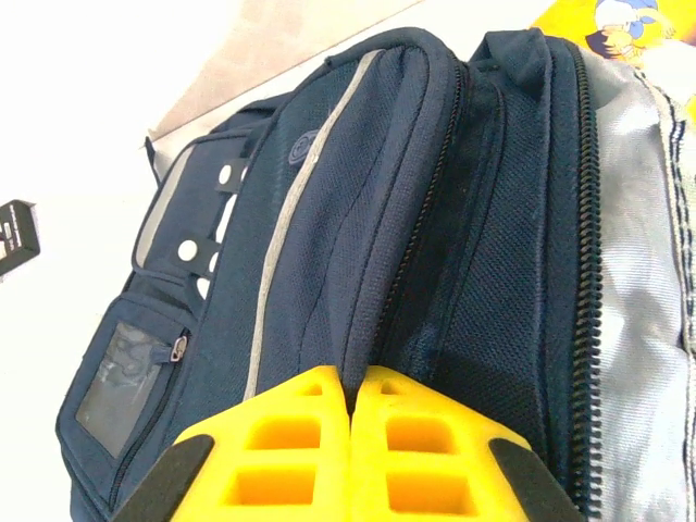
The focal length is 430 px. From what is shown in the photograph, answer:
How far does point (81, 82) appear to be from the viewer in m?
0.387

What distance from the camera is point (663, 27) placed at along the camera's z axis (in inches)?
15.36

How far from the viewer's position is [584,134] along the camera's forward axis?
96mm

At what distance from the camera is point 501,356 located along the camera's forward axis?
0.091 metres

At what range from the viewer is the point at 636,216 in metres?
0.091

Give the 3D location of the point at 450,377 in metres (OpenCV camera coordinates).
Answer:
(0.023, 0.026, 0.094)

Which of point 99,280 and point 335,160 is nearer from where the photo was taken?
point 335,160

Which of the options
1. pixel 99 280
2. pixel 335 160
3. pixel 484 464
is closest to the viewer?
pixel 484 464

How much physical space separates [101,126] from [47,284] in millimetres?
175

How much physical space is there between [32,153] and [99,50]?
0.467 feet

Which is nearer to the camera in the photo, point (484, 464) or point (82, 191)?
point (484, 464)

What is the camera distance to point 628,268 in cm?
8.8

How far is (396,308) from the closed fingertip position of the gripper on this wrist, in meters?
0.021

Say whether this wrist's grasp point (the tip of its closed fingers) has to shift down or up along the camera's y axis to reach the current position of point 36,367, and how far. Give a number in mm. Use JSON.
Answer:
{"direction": "down", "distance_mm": 77}

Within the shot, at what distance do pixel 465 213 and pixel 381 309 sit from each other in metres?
0.036

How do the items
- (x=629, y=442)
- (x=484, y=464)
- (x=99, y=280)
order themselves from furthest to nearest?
(x=99, y=280), (x=629, y=442), (x=484, y=464)

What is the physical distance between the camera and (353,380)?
0.082 metres

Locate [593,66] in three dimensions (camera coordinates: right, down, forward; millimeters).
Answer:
(61, -48, 105)

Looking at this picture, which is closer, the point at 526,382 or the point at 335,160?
the point at 526,382

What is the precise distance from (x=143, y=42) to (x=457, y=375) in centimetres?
41.5

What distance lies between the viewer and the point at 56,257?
454mm

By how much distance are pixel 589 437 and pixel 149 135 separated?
0.505 meters

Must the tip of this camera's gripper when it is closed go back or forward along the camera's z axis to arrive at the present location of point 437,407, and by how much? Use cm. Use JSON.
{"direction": "back", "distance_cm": 2.2}

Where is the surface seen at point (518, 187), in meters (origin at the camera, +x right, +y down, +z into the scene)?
(0.042, -0.017, 0.103)

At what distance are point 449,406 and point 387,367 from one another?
2.4cm

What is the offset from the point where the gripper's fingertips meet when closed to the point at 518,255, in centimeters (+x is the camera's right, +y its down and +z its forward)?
(3.8, -3.1, 0.2)

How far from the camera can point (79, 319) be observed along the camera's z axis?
424 millimetres
